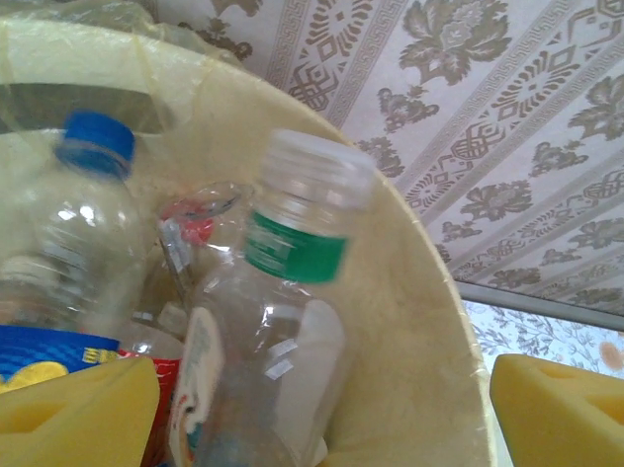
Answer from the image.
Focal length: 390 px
Input: Is pixel x=412, y=153 less than 82 centimeters from the camera?
Output: yes
Input: Depth-wise, which is further back, pixel x=222, y=27 or pixel x=436, y=408?
Output: pixel x=222, y=27
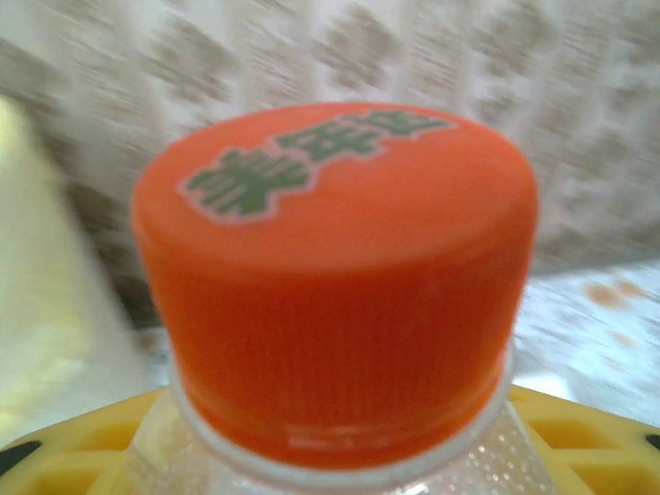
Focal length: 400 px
Input: Is pixel x=576, y=83 less than 20 centimeters from the camera?
Output: no
Input: Depth-wise, which is further back, pixel x=96, y=401 or pixel x=620, y=402?
Output: pixel x=620, y=402
